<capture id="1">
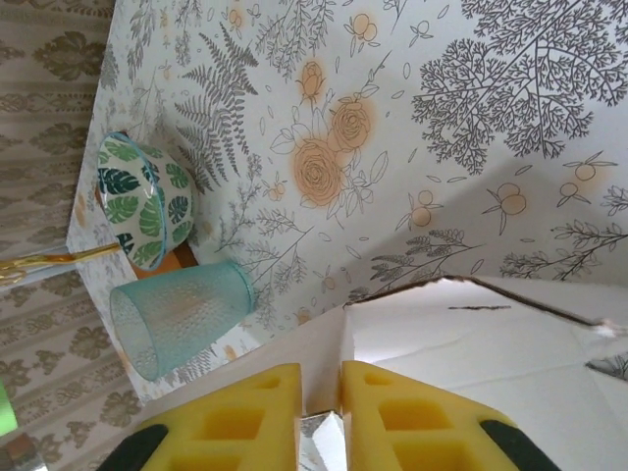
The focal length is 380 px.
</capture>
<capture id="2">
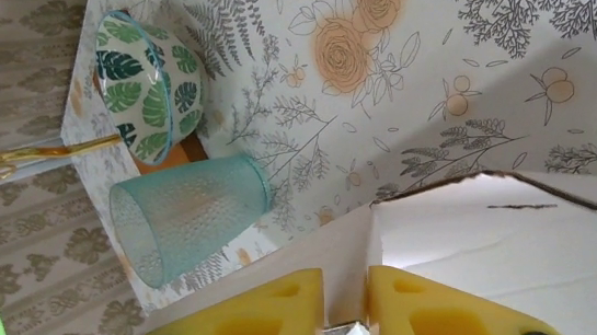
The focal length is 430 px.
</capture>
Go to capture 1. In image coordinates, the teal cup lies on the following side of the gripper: left.
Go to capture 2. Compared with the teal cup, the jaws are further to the right in the image.
